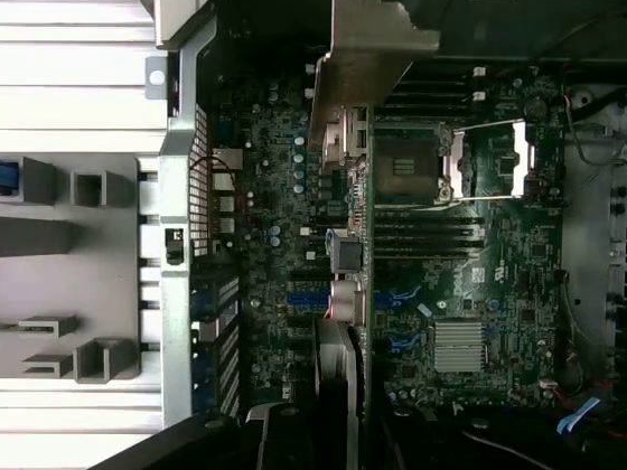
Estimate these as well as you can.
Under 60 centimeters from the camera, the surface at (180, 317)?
Yes.

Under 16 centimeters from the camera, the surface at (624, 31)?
No.

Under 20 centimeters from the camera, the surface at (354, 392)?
Yes.

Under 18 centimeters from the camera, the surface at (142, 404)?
No.

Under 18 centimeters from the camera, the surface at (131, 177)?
No.

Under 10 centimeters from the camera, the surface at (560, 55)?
No.

